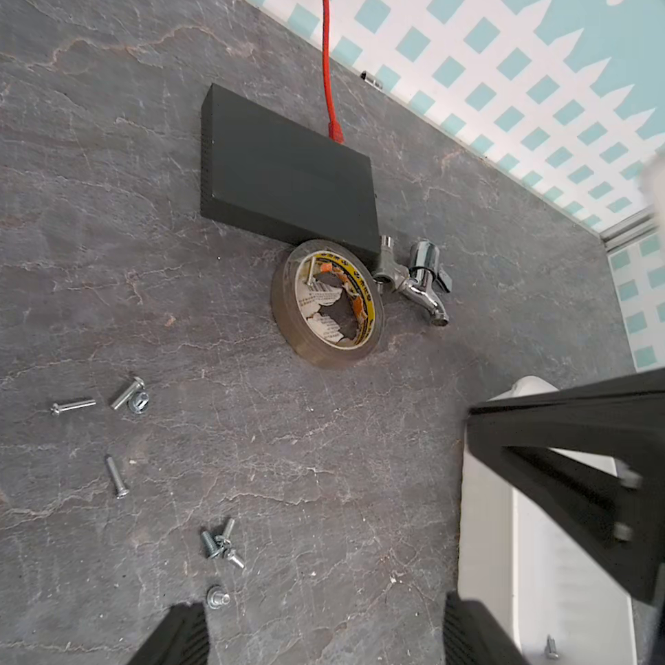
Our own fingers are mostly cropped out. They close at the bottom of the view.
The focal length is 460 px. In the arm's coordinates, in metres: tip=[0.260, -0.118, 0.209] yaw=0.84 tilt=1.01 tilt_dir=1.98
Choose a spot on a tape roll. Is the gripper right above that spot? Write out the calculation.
Tape roll: at (329, 313)
Going straight down, the gripper lands at: (117, 605)
Gap right in the picture ≈ 0.134 m
Gap up in the picture ≈ 0.204 m
Picture right, in the arm's axes = (cos(yaw), sin(yaw)) = (cos(0.84), sin(0.84)) = (0.667, 0.745)
Picture up, in the arm's axes = (-sin(yaw), cos(yaw)) = (-0.745, 0.667)
Move = gap right × picture right + gap up × picture up = 0.134 × (0.667, 0.745) + 0.204 × (-0.745, 0.667) = (-0.063, 0.236) m
Target = tip + move = (0.260, -0.118) + (-0.063, 0.236) = (0.197, 0.118) m
Distance to move = √((-0.063)² + 0.236²) = 0.244 m
Lined up (within 0.02 m)? 0.244 ≥ 0.02, so no
